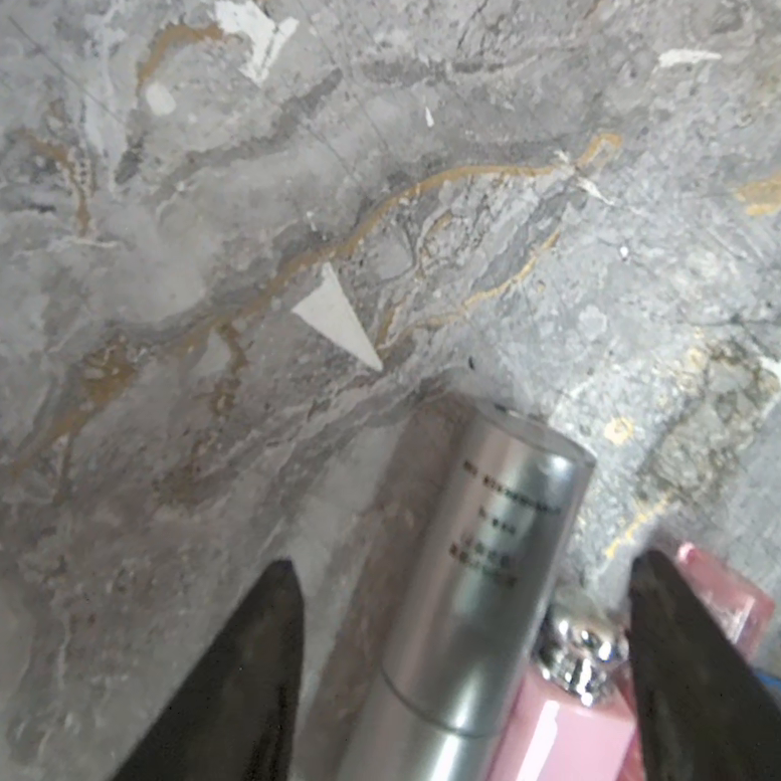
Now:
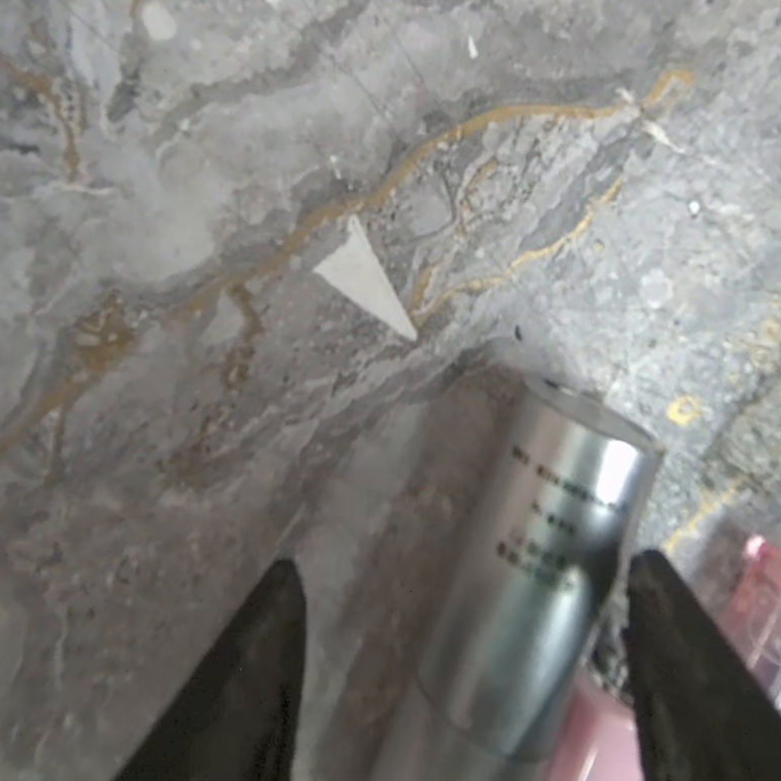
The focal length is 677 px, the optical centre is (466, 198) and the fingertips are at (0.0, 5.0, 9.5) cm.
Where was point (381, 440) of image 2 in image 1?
[351, 460]
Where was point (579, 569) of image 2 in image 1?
[520, 567]
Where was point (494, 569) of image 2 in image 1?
[448, 571]
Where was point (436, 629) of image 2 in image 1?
[399, 629]
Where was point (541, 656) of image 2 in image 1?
[490, 647]
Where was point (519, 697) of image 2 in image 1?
[473, 685]
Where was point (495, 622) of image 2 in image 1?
[450, 618]
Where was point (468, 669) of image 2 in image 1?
[428, 663]
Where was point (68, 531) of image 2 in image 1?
[73, 544]
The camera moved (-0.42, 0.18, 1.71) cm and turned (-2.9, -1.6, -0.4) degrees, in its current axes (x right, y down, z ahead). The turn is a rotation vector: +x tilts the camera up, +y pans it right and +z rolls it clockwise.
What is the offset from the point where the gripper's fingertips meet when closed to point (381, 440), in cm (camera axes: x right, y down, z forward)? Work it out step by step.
In image 1: (351, 460)
Lens distortion: small, but non-square pixels can throw off triangulation
Depth ≈ 10.5 cm
Right of the camera ≈ -1.3 cm
Down from the camera ≈ 3.5 cm
Offset = (right, down, depth) − fingertips = (-1.3, 3.5, 10.5) − (0.0, 5.0, 9.5) = (-1.3, -1.5, 1.0) cm
Between the fingers? no
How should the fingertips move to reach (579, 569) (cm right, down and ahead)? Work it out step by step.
In image 1: (520, 567)
Lens distortion: small
Corrected for the turn = (520, 567) rotated by (2.9, 1.6, 0.4) degrees = (535, 525)
Disparity in x = 535 − 579 = -44 px
Pixels from centre = 535 − 466 = 69 px
Depth = (focal length × move right − pixels from centre × move ahead) ÷ disparity = (677 × (-0.42) − 69 × 1.71) ÷ (-44) = (-284.34 − 117.99) ÷ (-44) = -402.33 ÷ (-44) = 9.1 cm
Right of the camera ≈ 1.5 cm
Down from the camera ≈ 4.7 cm
Offset = (right, down, depth) − fingertips = (1.5, 4.7, 9.1) − (0.0, 5.0, 9.5) = (1.5, -0.3, -0.4) cm
Between the fingers? yes
